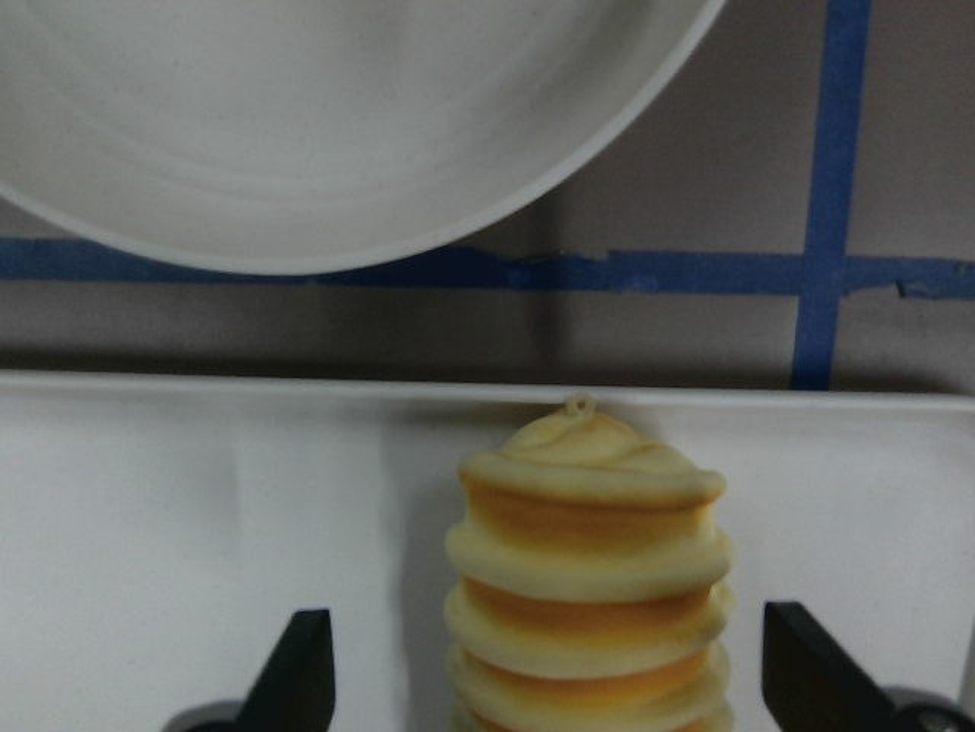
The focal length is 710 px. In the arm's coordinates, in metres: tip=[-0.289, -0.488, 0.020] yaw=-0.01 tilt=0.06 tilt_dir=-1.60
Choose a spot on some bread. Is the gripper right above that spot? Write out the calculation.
Bread: at (587, 580)
Spot straight below the gripper: (542, 621)
Gap right in the image ≈ 0.008 m
Gap up in the image ≈ 0.018 m
Image right, in the arm's axes = (cos(yaw), sin(yaw)) = (cos(-0.01), sin(-0.01)) = (1.000, -0.010)
Image up, in the arm's axes = (-sin(yaw), cos(yaw)) = (0.010, 1.000)
Move = gap right × image right + gap up × image up = 0.008 × (1.000, -0.010) + 0.018 × (0.010, 1.000) = (0.008, 0.018) m
New position = tip + move = (-0.289, -0.488) + (0.008, 0.018) = (-0.281, -0.470) m
Length of the move = √(0.008² + 0.018²) = 0.01970 m
Lined up (within 0.02 m)? 0.01970 < 0.02, so yes
